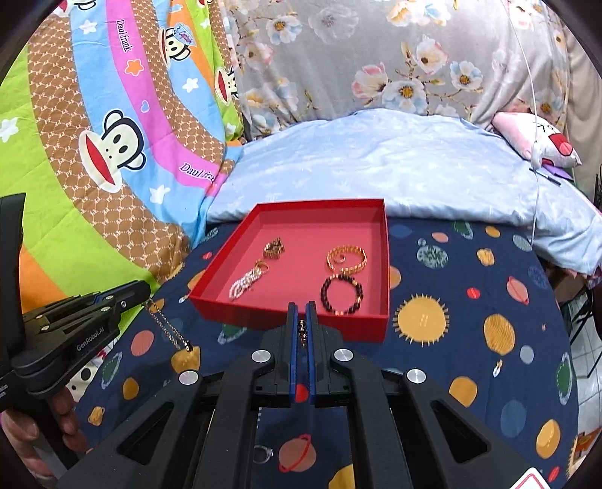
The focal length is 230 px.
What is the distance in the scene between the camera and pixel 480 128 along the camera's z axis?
740mm

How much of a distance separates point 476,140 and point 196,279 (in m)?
1.09

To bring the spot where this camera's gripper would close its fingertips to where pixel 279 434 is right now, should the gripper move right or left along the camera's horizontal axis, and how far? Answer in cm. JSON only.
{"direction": "left", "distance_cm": 2.3}

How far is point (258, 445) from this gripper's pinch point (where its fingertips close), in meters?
0.16

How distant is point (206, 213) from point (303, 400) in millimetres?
445

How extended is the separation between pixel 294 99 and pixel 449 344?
3.874ft

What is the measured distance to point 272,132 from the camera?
3.720 feet

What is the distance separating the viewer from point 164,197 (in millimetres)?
492

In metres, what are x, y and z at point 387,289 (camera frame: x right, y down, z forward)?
(0.089, 0.038, 0.232)

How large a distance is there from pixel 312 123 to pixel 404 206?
83.1 centimetres

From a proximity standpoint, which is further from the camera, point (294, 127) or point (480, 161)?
point (294, 127)

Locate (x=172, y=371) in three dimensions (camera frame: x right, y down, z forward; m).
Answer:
(-0.168, 0.154, 0.240)

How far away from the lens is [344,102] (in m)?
0.95

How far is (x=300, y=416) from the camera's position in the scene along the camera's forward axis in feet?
0.61

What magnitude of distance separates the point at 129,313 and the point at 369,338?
0.40 metres

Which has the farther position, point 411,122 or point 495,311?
point 411,122

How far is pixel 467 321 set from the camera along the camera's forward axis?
0.22 m

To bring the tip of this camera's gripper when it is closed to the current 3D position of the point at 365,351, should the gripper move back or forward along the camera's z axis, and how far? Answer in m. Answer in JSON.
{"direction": "forward", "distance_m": 0.098}

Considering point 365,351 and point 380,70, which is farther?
point 380,70

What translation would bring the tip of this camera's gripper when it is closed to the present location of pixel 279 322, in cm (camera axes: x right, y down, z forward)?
(-2.6, 4.1, 12.0)

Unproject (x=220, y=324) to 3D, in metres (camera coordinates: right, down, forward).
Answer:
(-0.111, 0.097, 0.293)

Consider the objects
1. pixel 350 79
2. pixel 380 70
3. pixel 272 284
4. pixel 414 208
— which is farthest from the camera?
pixel 350 79

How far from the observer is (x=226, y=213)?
487 millimetres

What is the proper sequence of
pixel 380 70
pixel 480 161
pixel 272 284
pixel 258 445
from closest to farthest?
pixel 258 445 → pixel 272 284 → pixel 480 161 → pixel 380 70

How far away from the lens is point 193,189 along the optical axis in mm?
536

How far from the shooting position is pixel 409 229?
0.38 meters

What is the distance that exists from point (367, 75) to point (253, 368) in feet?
3.82
